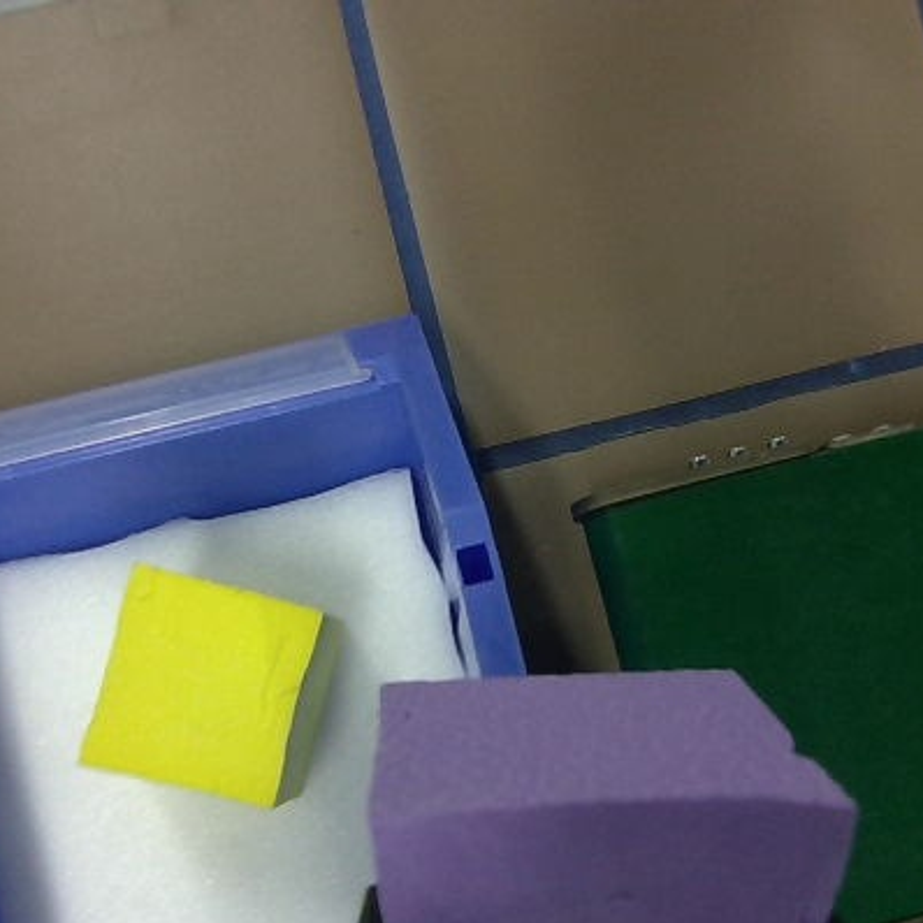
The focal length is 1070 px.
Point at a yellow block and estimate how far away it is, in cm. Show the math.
Location: (207, 666)
Endpoints: (182, 785), (228, 588)
Span in pixels = sqrt((228 - 182)**2 + (785 - 588)**2) = 202 px
Physical span ~ 5.9 cm
Depth = focal length * physical span / span in pixels = 1070 * 5.9 / 202 = 31.3 cm
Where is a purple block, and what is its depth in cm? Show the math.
Location: (615, 852)
Endpoints: (381, 892), (836, 892)
Span in pixels = 836 - 381 = 455 px
Physical span ~ 5.9 cm
Depth = focal length * physical span / span in pixels = 1070 * 5.9 / 455 = 13.9 cm
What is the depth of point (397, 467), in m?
0.396
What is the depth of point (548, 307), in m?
0.441
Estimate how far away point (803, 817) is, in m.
0.136
